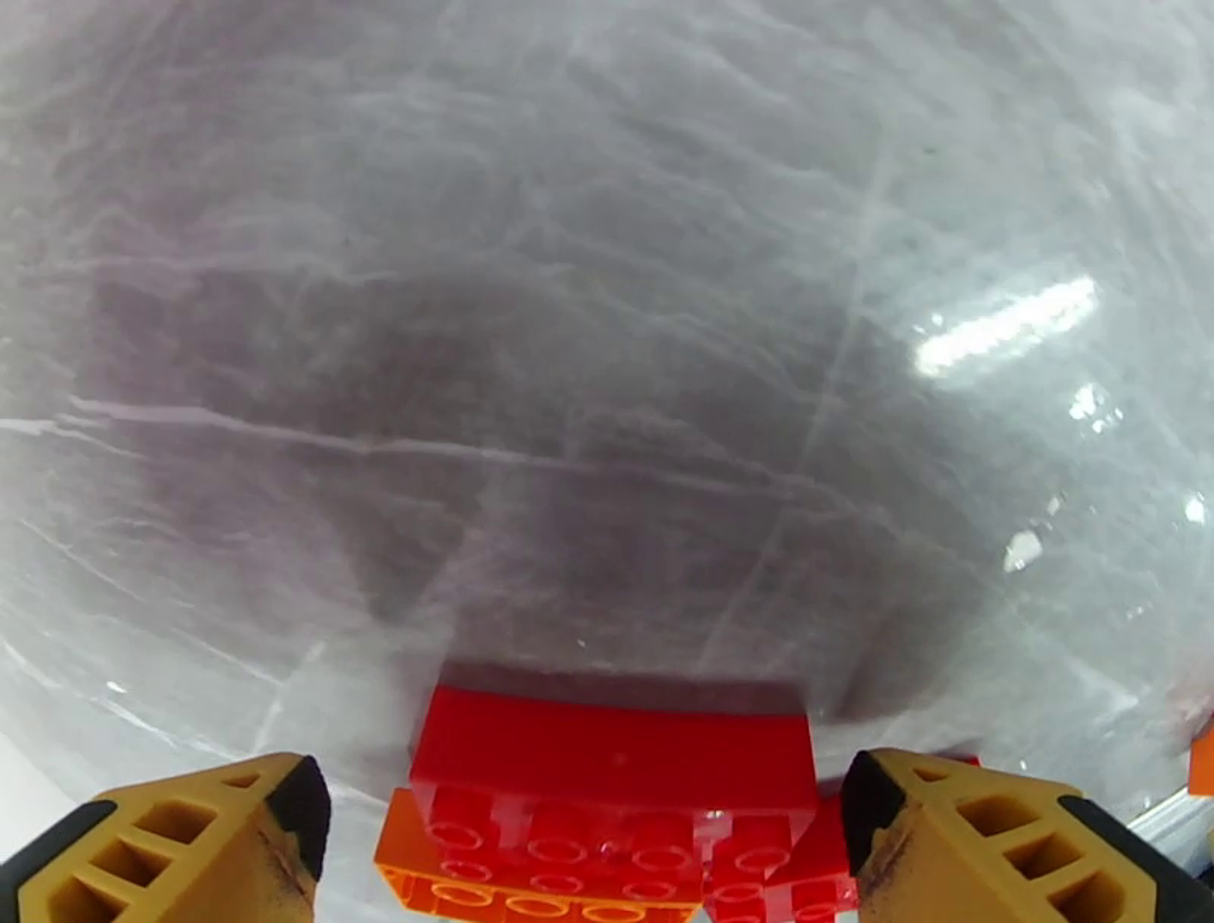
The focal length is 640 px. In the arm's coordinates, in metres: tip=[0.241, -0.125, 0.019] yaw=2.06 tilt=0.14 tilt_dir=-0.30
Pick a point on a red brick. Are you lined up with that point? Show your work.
Red brick: pixel (615, 761)
Where the gripper would land: (605, 792)
Error right in the image ≈ 0.001 m
Error up in the image ≈ 0.005 m
Image right, in the arm's axes = (cos(yaw), sin(yaw)) = (cos(2.06), sin(2.06)) = (-0.470, 0.883)
Image up, in the arm's axes = (-sin(yaw), cos(yaw)) = (-0.883, -0.470)
Move = error right × image right + error up × image up = 0.001 × (-0.470, 0.883) + 0.005 × (-0.883, -0.470) = (-0.005, -0.001) m
New position = tip + move = (0.241, -0.125) + (-0.005, -0.001) = (0.236, -0.126) m
Length of the move = √((-0.005)² + (-0.001)²) = 0.005 m
Lined up (within 0.02 m)? 0.005 < 0.02, so yes
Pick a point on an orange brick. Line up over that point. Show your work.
Orange brick: pixel (456, 882)
Where the gripper would land: (605, 792)
Error right in the image ≈ -0.026 m
Error up in the image ≈ -0.026 m
Image right, in the arm's axes = (cos(yaw), sin(yaw)) = (cos(2.06), sin(2.06)) = (-0.470, 0.883)
Image up, in the arm's axes = (-sin(yaw), cos(yaw)) = (-0.883, -0.470)
Move = error right × image right + error up × image up = -0.026 × (-0.470, 0.883) + (-0.026) × (-0.883, -0.470) = (0.035, -0.011) m
New position = tip + move = (0.241, -0.125) + (0.035, -0.011) = (0.276, -0.136) m
Length of the move = √(0.035² + (-0.011)²) = 0.037 m
Already lined up (within 0.02 m)? 0.037 ≥ 0.02, so no
